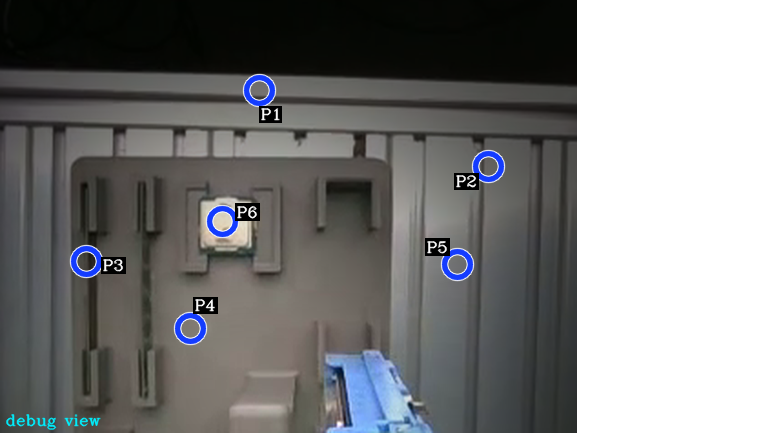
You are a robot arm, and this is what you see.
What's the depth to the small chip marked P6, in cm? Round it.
46 cm
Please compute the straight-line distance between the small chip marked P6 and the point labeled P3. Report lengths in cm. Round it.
9 cm
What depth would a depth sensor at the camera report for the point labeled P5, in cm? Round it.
48 cm
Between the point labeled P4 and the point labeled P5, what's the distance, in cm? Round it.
18 cm
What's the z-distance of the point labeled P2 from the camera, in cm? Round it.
48 cm
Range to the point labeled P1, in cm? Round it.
49 cm
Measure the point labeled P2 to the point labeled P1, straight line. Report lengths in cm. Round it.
16 cm
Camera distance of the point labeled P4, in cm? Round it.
47 cm
